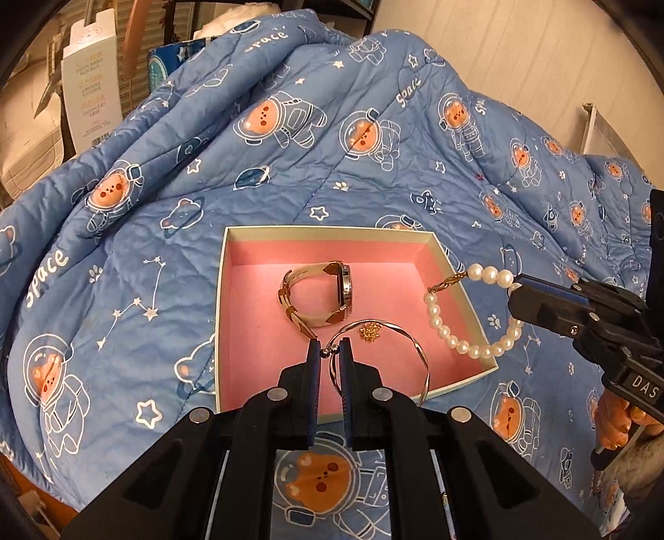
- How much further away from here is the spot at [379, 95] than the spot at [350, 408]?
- About 8.6 inches.
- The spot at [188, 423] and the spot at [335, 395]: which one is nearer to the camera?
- I'd say the spot at [188, 423].
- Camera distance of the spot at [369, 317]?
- I'd estimate 9.0 inches.
